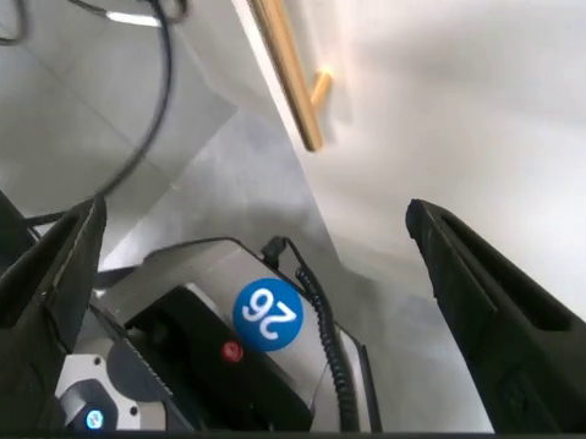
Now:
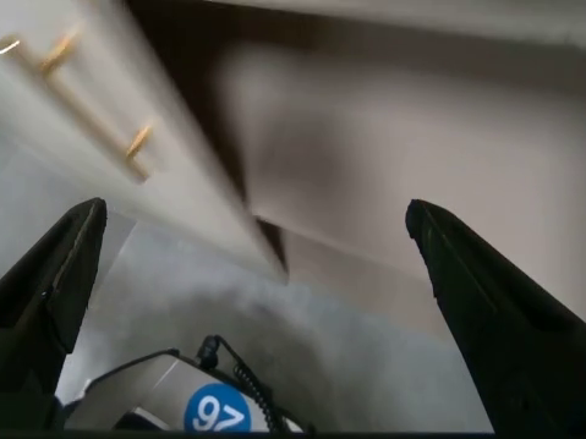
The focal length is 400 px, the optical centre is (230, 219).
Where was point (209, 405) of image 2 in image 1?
[263, 297]
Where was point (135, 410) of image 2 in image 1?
[187, 285]
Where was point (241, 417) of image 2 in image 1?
[293, 316]
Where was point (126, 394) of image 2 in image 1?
[182, 269]
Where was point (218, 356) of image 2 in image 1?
[280, 261]
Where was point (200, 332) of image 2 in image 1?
[269, 236]
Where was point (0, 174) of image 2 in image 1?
[109, 20]
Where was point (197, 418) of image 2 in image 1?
[248, 307]
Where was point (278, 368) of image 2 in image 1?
[340, 291]
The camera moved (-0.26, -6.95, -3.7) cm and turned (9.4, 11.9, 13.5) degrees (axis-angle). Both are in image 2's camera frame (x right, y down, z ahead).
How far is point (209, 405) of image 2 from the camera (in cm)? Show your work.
In image 1: (263, 297)
Lens distortion: small
With the camera's turn undone = (263, 297) rotated by (-9.4, -11.9, -13.5) degrees = (206, 367)
Shift in y = 367 - 405 = -38 px
Pixels from centre = 367 - 219 = 148 px
Depth = (focal length * move down - pixels from centre * move ahead) / shift = (400 * (-6.95) - 148 * (-3.7)) / (-38) = (-2780 - (-547.6)) / (-38) = -2232.4 / (-38) = 58.7 cm
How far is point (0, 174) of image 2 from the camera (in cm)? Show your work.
In image 1: (109, 20)
Lens distortion: small
With the camera's turn undone = (109, 20) rotated by (-9.4, -11.9, -13.5) degrees = (-16, 125)
Shift in y = 125 - 174 = -49 px
Pixels from centre = 125 - 219 = -94 px
Depth = (focal length * move down - pixels from centre * move ahead) / shift = (400 * (-6.95) - (-94) * (-3.7)) / (-49) = (-2780 - 347.8) / (-49) = -3127.8 / (-49) = 63.8 cm
